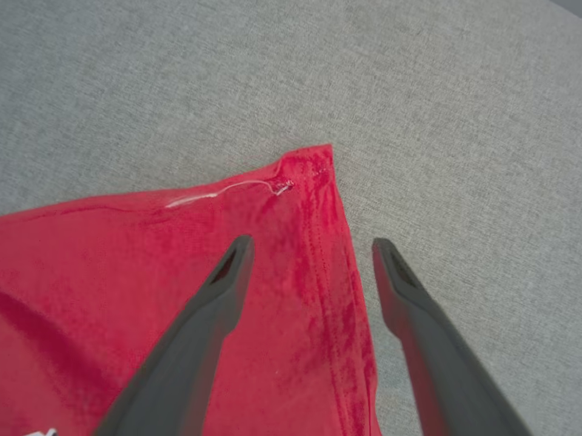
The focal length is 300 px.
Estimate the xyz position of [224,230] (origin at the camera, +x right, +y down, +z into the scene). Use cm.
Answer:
(-3.6, 0.7, 16.3)

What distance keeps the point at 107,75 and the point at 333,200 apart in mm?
143

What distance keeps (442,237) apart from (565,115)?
11.5cm

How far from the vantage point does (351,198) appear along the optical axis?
0.547 feet

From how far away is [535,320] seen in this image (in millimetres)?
171

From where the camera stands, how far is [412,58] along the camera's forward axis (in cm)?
17.2

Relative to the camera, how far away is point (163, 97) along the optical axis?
164 millimetres

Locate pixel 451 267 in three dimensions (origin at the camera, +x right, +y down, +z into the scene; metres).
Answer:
(0.093, 0.029, 0.169)

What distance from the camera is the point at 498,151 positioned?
6.74 inches

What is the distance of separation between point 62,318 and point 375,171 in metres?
0.191

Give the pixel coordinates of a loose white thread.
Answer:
(216,194)

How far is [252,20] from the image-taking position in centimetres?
16.8

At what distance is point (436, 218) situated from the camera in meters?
0.168

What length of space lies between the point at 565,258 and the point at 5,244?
324mm

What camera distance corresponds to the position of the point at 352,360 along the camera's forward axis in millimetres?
162
